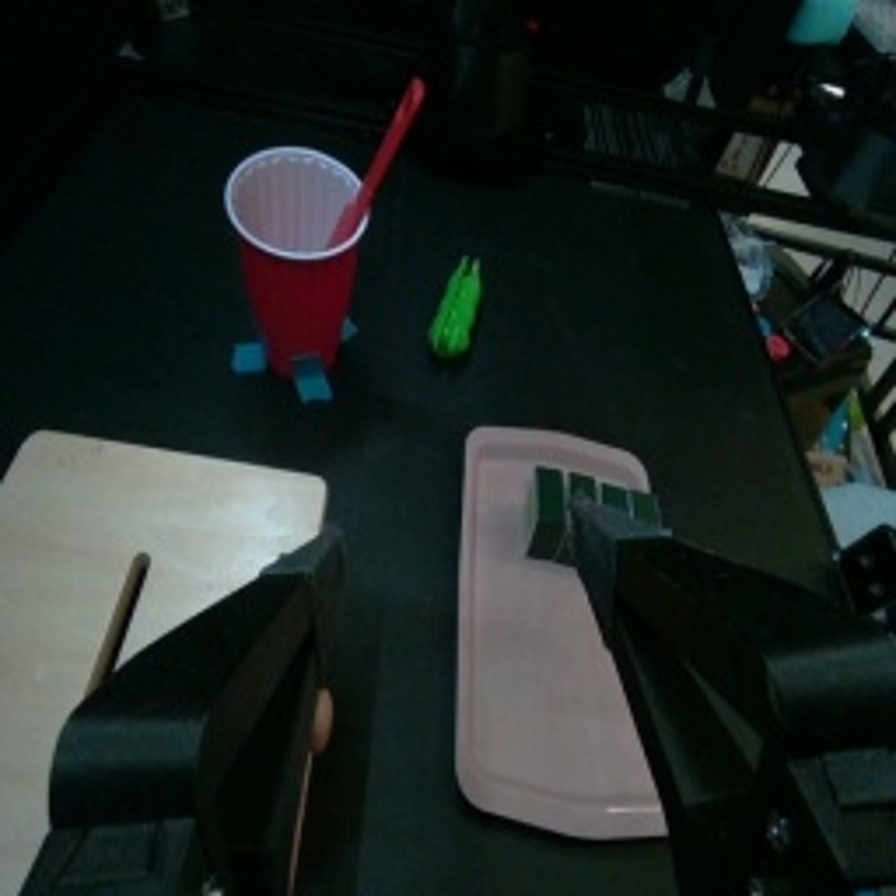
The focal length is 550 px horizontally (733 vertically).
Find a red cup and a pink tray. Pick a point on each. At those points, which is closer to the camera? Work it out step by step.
Red cup: at (285, 208), depth ~ 45.7 cm
Pink tray: at (547, 729), depth ~ 36.0 cm
Compare the depths: 36.0 < 45.7
Answer: pink tray
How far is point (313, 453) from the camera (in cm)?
44.8
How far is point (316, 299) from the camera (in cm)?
41.9
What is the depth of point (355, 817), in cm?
32.5
